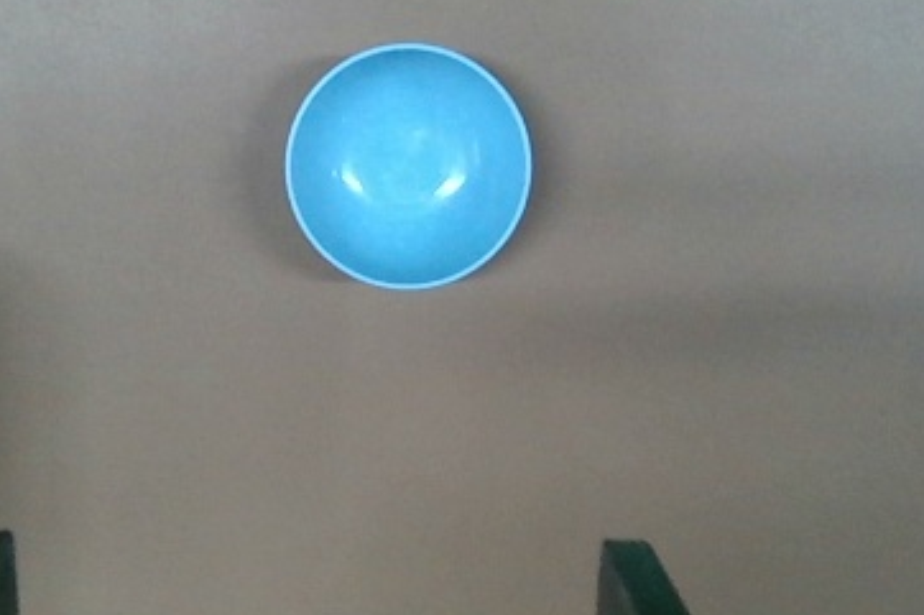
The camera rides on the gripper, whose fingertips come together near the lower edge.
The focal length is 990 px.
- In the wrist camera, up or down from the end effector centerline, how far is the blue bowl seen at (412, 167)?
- up by 5.6 cm
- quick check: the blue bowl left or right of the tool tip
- right
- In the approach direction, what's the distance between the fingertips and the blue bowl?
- about 42.6 cm
